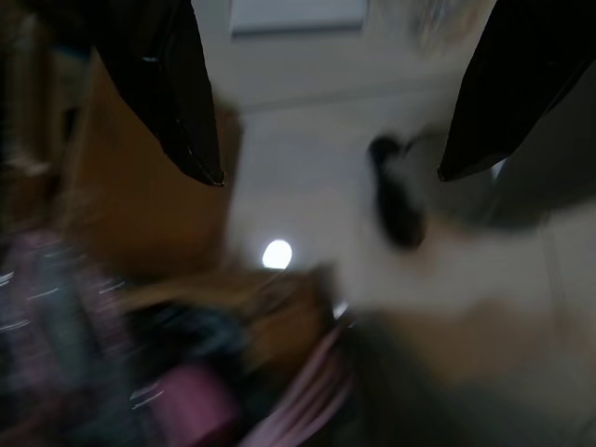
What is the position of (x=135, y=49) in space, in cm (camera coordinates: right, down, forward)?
(-2.9, -3.2, 6.4)

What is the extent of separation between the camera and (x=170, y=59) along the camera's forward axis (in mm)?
70

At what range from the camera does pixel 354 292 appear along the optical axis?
0.508 meters

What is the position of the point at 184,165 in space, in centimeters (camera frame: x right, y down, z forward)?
(-3.0, -1.7, 9.6)

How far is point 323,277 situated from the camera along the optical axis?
0.520m

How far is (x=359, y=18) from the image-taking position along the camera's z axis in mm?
566

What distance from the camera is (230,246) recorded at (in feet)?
1.805

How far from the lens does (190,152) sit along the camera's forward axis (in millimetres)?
89

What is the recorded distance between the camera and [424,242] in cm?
50.8

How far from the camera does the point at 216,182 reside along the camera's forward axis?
0.356 ft

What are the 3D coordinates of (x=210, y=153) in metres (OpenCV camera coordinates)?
(-0.024, -0.021, 0.101)

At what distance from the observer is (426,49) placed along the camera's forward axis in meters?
0.532
